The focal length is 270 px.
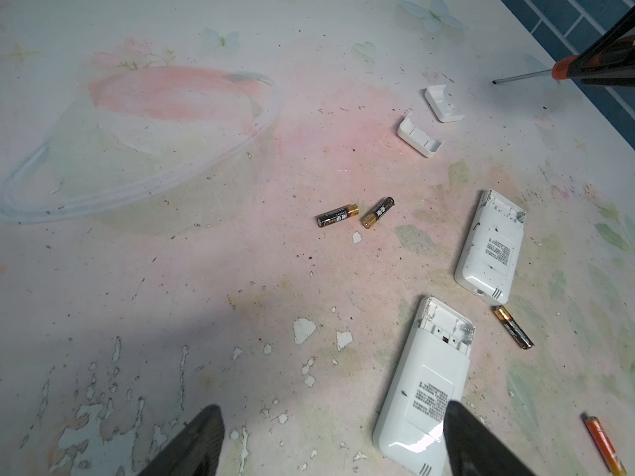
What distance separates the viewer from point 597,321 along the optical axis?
0.908ft

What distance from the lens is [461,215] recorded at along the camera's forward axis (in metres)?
0.306

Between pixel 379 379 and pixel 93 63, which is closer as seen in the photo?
pixel 379 379

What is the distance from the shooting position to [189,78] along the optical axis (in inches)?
12.61

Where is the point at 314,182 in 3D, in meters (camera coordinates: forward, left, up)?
(0.289, 0.003, 0.053)

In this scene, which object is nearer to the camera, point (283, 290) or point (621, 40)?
point (283, 290)

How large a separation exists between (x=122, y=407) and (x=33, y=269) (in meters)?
0.121

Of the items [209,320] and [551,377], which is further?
[551,377]

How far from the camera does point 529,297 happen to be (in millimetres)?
274

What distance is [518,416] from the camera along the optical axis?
0.722ft

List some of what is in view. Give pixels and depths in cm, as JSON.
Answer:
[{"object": "twin battery", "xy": [378, 212], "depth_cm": 27.4}, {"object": "tabletop", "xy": [166, 268], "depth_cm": 22.6}, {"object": "orange battery", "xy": [603, 442], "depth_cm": 21.3}, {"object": "black-and-gold battery", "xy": [337, 215], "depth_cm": 26.6}]

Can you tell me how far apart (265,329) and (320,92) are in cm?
27.9

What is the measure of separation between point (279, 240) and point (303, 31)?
0.306 meters

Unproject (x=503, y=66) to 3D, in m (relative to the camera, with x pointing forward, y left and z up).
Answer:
(0.464, -0.319, 0.272)

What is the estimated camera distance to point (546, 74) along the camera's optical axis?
18.94 inches

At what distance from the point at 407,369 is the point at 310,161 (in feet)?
0.709

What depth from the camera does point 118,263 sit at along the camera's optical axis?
222mm

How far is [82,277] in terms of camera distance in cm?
21.3
